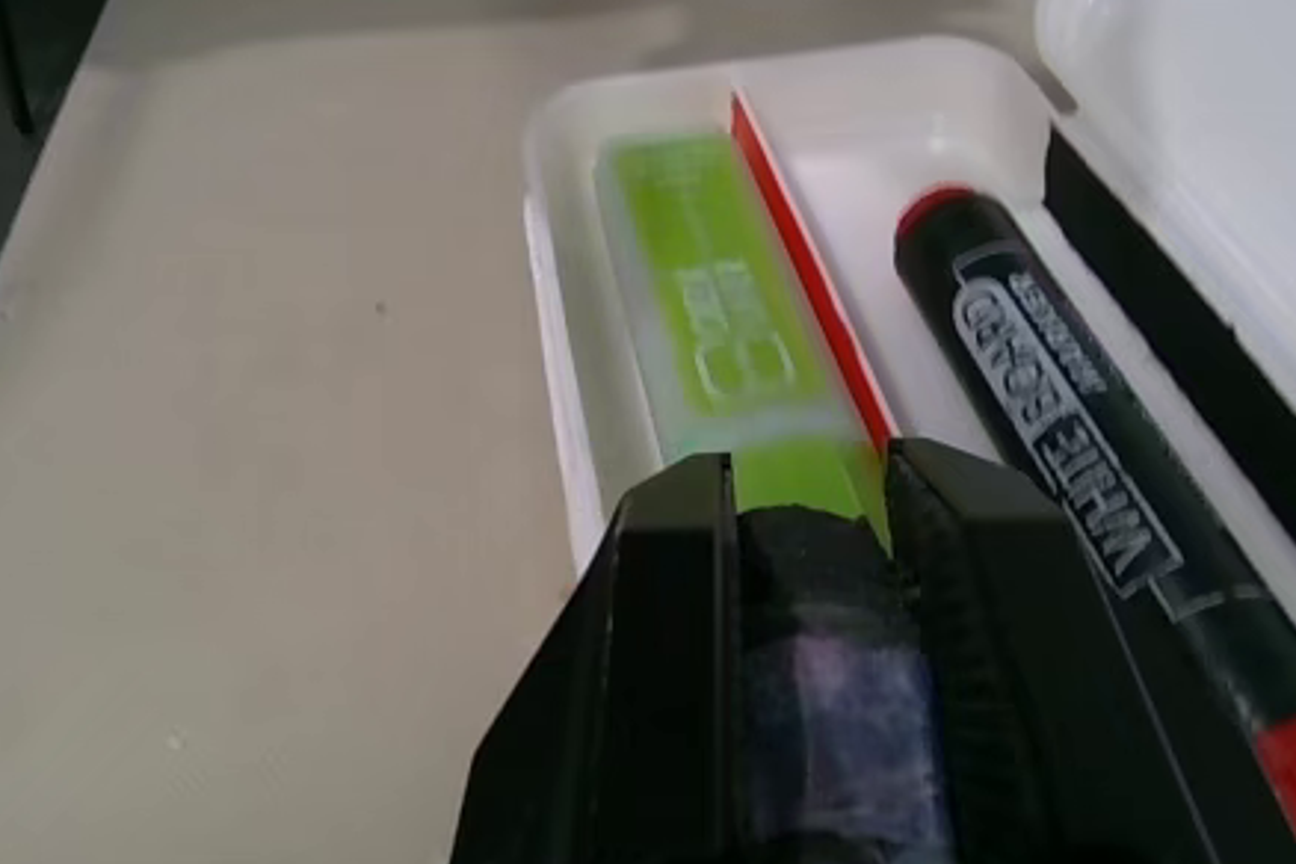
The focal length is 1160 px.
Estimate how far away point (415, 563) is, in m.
0.164
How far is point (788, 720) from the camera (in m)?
0.072
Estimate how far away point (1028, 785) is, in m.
0.060
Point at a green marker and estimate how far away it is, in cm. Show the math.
Pixel: (741, 380)
Edges: (646, 387), (808, 314)
Size in pixels = √((808 - 646)² + (387 - 314)²) = 178 px
Real size ≈ 2.5 cm
Depth = focal length · real size / size in pixels = 1160 · 2.5 / 178 = 16.3 cm
